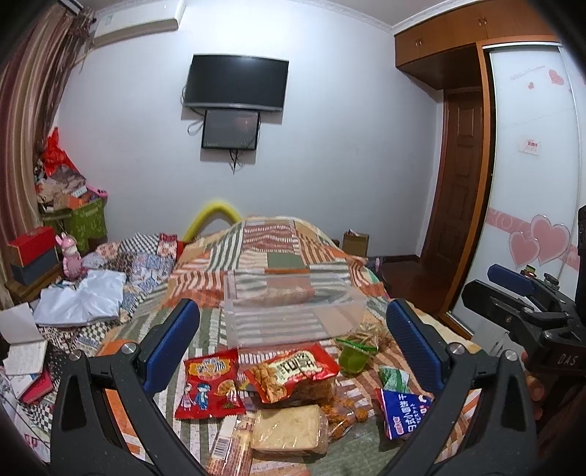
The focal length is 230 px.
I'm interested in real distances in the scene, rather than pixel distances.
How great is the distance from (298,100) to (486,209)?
154.6 centimetres

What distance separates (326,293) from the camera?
0.544 m

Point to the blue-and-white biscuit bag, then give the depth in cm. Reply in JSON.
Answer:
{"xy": [403, 410], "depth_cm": 18.7}

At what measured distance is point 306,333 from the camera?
0.379 meters

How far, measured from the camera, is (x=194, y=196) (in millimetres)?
1554

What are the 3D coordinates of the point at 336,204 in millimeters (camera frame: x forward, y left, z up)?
(1888, -365, 277)

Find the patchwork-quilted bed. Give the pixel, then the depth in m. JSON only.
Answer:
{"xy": [293, 252], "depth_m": 0.735}

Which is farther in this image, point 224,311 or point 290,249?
point 290,249

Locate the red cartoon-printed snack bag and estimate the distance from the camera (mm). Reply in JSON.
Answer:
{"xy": [208, 384], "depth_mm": 229}

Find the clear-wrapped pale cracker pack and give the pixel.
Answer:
(289,428)

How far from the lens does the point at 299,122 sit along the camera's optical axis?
5.167ft

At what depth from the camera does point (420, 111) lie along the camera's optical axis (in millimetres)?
1795

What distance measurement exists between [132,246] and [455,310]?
200.5 cm

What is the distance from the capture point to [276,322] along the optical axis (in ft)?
1.270

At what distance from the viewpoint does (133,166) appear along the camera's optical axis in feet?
4.368

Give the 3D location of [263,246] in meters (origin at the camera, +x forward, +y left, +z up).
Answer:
(0.734, 0.100, -0.034)

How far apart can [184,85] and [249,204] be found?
108.7 cm

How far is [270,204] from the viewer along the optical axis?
1.737 meters

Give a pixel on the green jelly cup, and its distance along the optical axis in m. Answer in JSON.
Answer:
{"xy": [353, 355], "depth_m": 0.295}

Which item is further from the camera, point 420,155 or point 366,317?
point 420,155

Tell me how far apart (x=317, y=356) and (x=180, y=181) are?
63.48 inches

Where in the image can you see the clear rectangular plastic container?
[293, 315]

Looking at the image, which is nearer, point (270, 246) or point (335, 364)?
point (335, 364)
